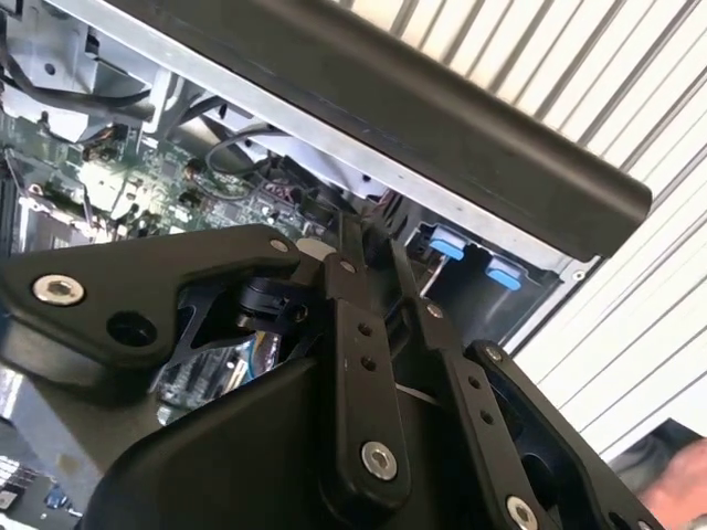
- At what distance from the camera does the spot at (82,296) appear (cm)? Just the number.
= 7
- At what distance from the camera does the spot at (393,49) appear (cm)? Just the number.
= 16
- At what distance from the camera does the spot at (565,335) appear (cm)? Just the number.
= 40
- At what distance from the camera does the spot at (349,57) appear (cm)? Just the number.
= 16
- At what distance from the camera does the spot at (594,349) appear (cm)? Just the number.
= 41
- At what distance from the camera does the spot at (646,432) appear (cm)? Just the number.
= 45
